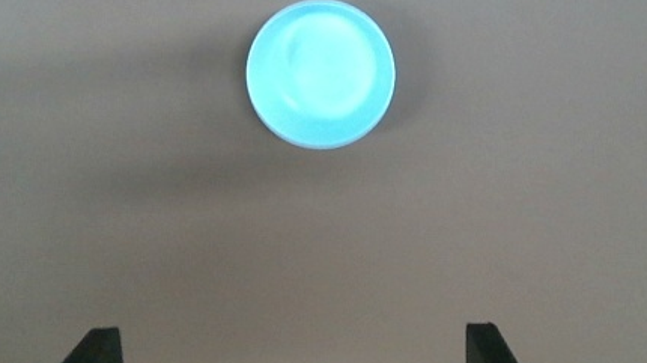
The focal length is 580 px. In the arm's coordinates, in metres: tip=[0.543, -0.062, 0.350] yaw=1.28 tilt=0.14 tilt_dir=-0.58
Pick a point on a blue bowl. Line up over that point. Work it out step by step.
Blue bowl: at (319, 77)
Spot straight below the gripper: (332, 90)
Gap right in the image ~ -0.012 m
Gap up in the image ~ 0.011 m
Image right, in the arm's axes = (cos(yaw), sin(yaw)) = (cos(1.28), sin(1.28)) = (0.287, 0.958)
Image up, in the arm's axes = (-sin(yaw), cos(yaw)) = (-0.958, 0.287)
Move = gap right * image right + gap up * image up = -0.012 * (0.287, 0.958) + 0.011 * (-0.958, 0.287) = (-0.014, -0.008) m
Goal = tip + move = (0.543, -0.062) + (-0.014, -0.008) = (0.529, -0.070) m
Distance to move = sqrt((-0.014)**2 + (-0.008)**2) = 0.016 m
Already lined up (within 0.02 m)? 0.016 < 0.02, so yes
